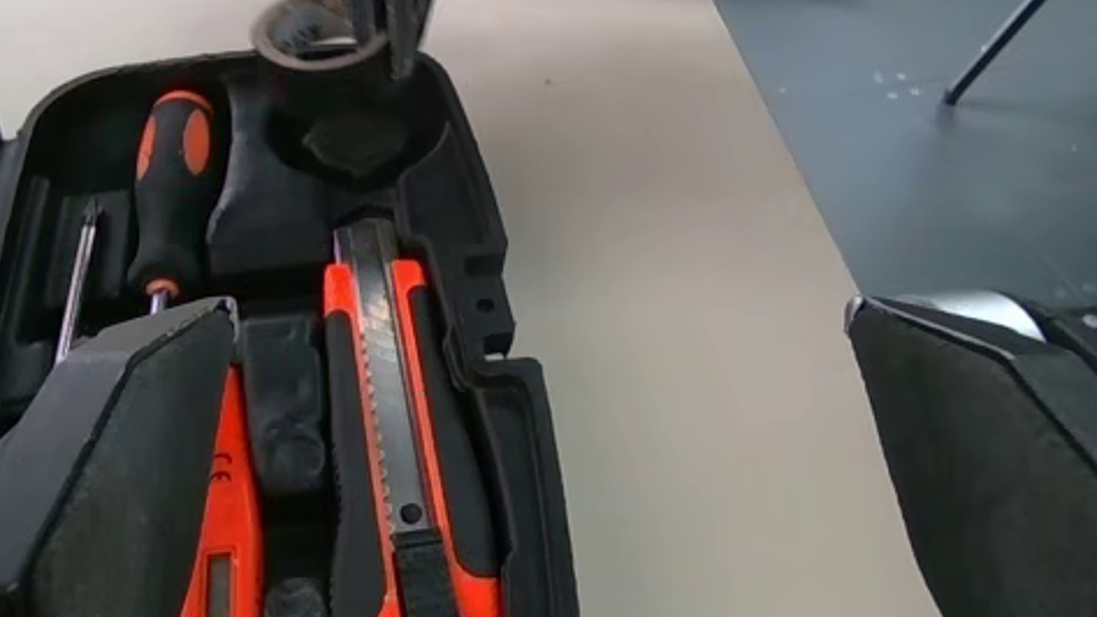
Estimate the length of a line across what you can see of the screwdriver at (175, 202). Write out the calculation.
True size ≈ 2.3 cm
Edges: (136, 200), (212, 205)
Apparent size = sqrt((212 - 136)^2 + (205 - 200)^2) = 76 px
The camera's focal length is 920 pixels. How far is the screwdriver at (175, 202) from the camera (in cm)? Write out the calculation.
Depth = focal length * true size / apparent size = 920 * 2.3 / 76 = 27.8 cm
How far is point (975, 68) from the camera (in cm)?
140.7
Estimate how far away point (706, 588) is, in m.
0.220
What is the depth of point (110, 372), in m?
0.076
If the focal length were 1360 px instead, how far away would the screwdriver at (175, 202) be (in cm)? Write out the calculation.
Depth = focal length * true size / apparent size = 1360 * 2.3 / 76 = 41.2 cm
